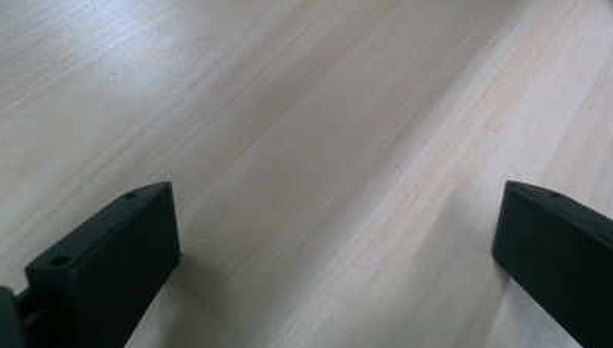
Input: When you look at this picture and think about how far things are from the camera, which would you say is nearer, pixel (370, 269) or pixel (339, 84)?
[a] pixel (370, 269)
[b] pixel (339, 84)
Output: a
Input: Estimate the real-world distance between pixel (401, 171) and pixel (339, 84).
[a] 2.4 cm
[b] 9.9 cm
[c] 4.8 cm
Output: c
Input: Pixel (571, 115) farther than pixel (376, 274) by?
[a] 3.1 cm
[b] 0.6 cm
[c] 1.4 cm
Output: a
